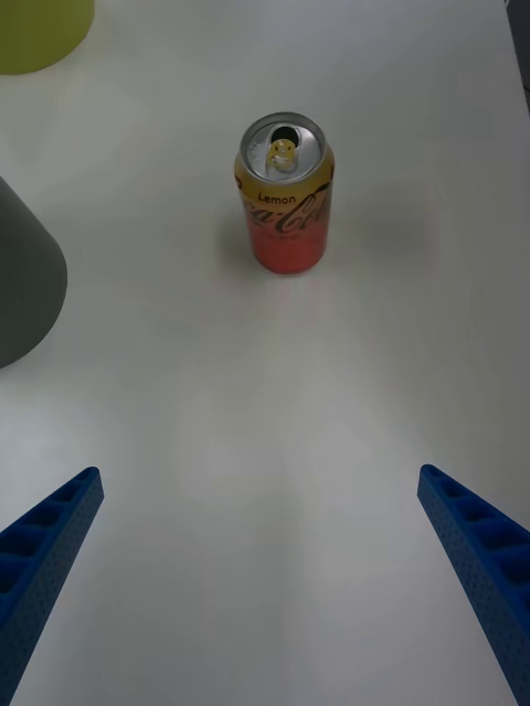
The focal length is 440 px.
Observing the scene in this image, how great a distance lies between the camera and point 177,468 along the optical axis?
0.34 metres

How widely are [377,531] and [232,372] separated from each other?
16.3 cm

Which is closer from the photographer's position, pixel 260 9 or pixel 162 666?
pixel 162 666

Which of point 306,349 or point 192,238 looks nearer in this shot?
point 306,349

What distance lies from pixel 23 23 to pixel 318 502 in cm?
53.0

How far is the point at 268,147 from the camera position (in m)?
0.27

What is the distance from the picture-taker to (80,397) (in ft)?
1.20

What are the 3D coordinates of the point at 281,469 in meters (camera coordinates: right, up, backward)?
(0.014, -0.087, -0.332)

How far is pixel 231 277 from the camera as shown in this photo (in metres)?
0.38

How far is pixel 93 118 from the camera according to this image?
445 mm

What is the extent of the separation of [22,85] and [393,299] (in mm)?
459

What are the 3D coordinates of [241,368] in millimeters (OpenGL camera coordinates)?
(-18, -11, -357)

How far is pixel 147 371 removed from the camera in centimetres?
36.6

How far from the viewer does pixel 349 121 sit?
413 millimetres

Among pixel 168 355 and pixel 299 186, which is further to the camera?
pixel 168 355

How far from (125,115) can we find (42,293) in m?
0.22

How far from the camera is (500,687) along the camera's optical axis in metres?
0.28

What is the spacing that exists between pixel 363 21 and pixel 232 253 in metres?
0.29

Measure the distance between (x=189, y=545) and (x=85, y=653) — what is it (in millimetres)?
107

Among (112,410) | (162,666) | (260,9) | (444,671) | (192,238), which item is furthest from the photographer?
(260,9)

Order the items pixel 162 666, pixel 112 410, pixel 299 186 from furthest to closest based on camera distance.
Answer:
pixel 112 410 > pixel 162 666 > pixel 299 186

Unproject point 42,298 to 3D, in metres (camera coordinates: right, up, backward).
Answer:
(-0.186, 0.048, -0.364)

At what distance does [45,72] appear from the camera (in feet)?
1.54
